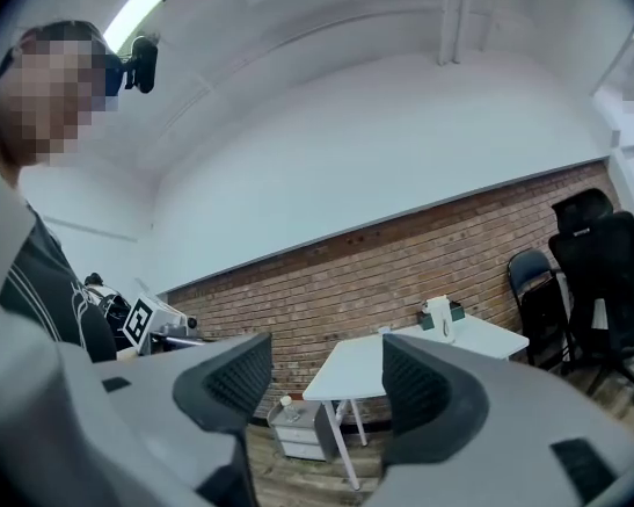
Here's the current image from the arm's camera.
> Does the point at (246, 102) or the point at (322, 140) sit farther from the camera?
point at (246, 102)
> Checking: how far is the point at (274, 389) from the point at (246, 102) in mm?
2734
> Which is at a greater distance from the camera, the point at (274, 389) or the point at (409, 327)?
point at (274, 389)
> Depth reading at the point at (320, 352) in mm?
1111
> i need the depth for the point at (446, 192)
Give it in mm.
848
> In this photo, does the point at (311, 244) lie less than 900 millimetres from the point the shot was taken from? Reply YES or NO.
NO
